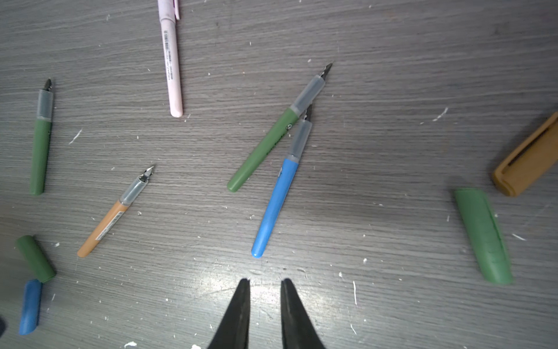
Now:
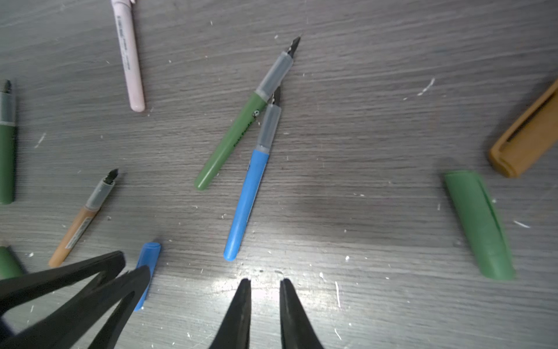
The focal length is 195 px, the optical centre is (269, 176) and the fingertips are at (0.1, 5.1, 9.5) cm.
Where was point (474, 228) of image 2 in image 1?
[478, 238]
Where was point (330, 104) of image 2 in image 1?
[356, 123]
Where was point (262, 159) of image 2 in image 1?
[293, 167]
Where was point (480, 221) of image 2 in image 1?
[484, 232]
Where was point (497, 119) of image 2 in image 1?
[500, 145]
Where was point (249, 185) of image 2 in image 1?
[279, 191]
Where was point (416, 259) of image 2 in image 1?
[426, 263]
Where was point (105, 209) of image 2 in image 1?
[136, 205]
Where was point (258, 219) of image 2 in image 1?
[284, 221]
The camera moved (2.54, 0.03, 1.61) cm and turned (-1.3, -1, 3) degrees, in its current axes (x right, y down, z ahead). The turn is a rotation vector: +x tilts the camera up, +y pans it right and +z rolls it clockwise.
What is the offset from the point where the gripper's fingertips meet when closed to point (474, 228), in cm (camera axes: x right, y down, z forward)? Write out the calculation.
Same point in image 1: (478, 238)
Lens distortion: small
Without the rotation = (478, 238) rotated by (1.3, 1, -3) degrees = (487, 223)
Disparity in x = 487 - 474 = 13 px
Pixels from centre = 487 - 269 = 218 px
Depth = (focal length × move right - pixels from centre × move ahead) / disparity = (195 × 2.54 - 218 × 1.61) / 13 = (495.3 - 350.98) / 13 = 144.32 / 13 = 11.1 cm
Right of the camera ≈ 11.7 cm
Down from the camera ≈ 2.7 cm
Offset = (right, down, depth) - fingertips = (11.7, 2.7, 11.1) - (0.1, 5.1, 9.5) = (11.6, -2.4, 1.6) cm
If I closed now, would that point be between the fingertips? no
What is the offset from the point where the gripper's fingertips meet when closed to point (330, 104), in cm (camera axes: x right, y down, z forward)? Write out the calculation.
Same point in image 1: (356, 123)
Lens distortion: small
Without the rotation = (356, 123) rotated by (1.3, 1, -3) degrees = (358, 113)
Disparity in x = 358 - 330 = 28 px
Pixels from centre = 358 - 269 = 89 px
Depth = (focal length × move right - pixels from centre × move ahead) / disparity = (195 × 2.54 - 89 × 1.61) / 28 = (495.3 - 143.29) / 28 = 352.01 / 28 = 12.6 cm
Right of the camera ≈ 4.0 cm
Down from the camera ≈ -4.3 cm
Offset = (right, down, depth) - fingertips = (4.0, -4.3, 12.6) - (0.1, 5.1, 9.5) = (3.9, -9.4, 3.1) cm
If I closed now, would that point be between the fingertips? no
